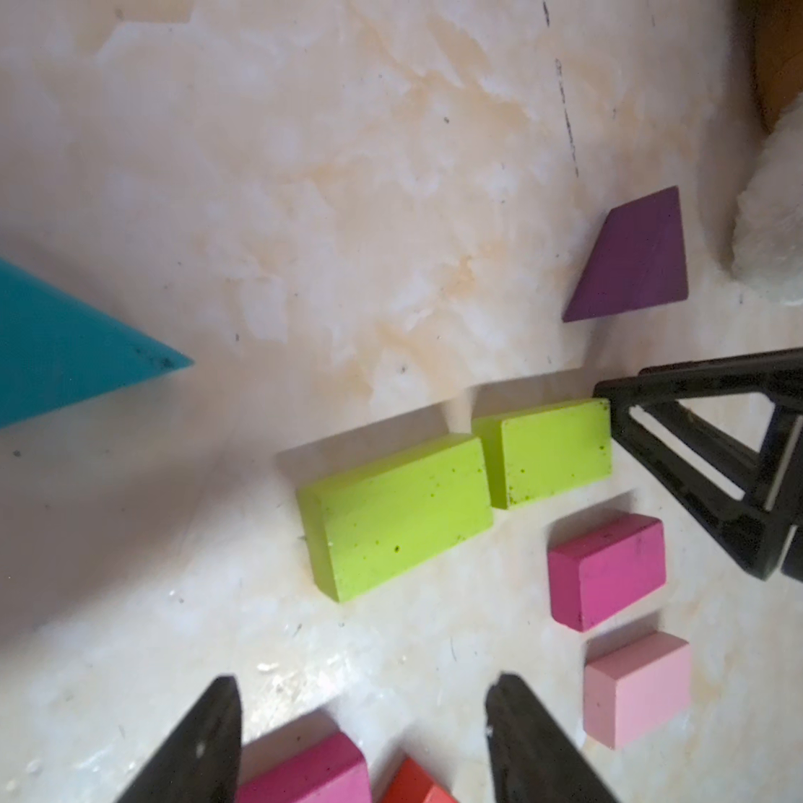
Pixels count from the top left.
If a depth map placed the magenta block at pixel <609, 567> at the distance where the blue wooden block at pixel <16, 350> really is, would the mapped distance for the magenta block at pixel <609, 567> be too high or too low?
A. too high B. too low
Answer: B
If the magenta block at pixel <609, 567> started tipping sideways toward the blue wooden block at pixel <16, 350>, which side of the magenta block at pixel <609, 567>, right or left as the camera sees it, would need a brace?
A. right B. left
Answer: B
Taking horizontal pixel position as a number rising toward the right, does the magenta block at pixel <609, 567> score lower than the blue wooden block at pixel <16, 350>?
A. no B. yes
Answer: A
